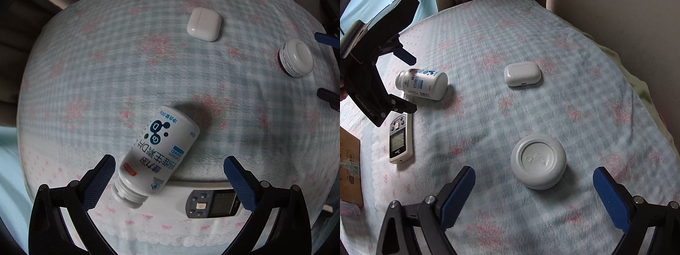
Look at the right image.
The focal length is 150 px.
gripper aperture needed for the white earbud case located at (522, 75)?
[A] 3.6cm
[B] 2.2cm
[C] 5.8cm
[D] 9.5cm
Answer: [C]
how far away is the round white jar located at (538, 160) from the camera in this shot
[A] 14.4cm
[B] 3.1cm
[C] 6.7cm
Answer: [A]
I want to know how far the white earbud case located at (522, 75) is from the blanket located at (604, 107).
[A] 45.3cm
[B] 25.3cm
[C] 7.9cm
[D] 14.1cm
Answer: [D]
